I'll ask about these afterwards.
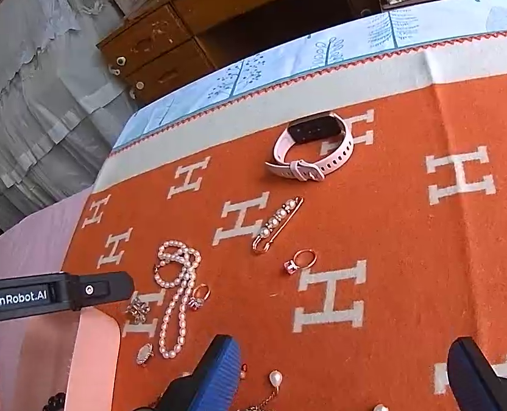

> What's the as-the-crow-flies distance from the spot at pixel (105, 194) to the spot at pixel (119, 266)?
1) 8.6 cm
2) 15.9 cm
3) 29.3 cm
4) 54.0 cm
2
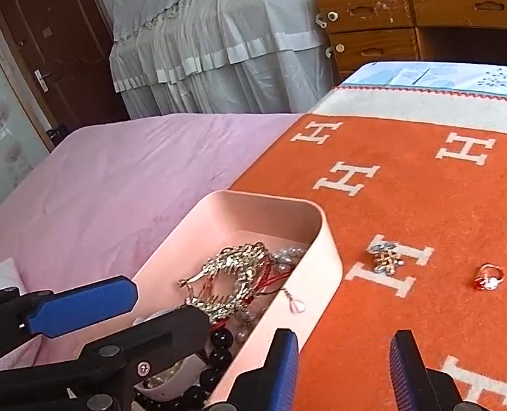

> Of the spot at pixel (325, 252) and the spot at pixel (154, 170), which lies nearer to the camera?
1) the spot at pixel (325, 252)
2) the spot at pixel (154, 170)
1
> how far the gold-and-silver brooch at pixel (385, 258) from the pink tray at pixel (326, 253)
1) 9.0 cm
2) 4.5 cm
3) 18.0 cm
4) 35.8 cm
2
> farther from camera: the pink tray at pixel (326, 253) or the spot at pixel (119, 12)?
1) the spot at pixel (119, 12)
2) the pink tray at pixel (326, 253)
1
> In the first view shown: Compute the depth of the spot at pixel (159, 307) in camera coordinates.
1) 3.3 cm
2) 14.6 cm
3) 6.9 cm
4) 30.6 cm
4
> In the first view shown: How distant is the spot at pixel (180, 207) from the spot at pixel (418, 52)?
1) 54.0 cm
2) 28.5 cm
2
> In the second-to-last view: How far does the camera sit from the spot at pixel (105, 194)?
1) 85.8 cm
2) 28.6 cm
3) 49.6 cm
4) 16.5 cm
3
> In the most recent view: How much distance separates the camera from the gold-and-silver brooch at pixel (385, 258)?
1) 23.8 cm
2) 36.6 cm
1
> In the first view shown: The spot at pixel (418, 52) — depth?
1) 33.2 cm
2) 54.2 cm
1
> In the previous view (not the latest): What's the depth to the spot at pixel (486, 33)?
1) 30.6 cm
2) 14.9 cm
1
